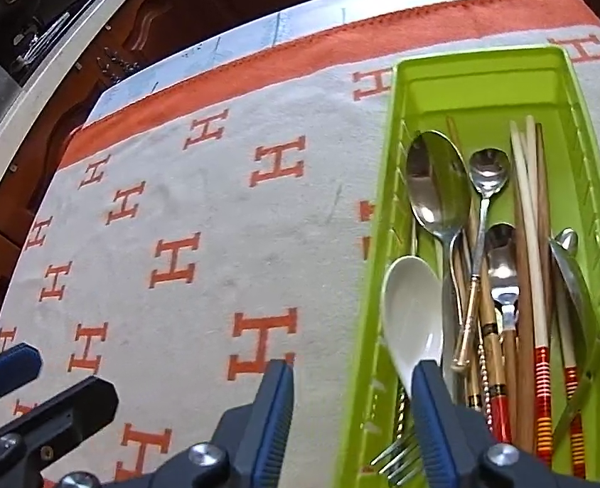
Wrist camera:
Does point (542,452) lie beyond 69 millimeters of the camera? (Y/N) Y
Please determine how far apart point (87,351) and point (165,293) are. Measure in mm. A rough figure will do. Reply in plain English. Roughly 94 millimeters.
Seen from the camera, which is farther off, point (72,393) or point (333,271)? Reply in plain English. Point (333,271).
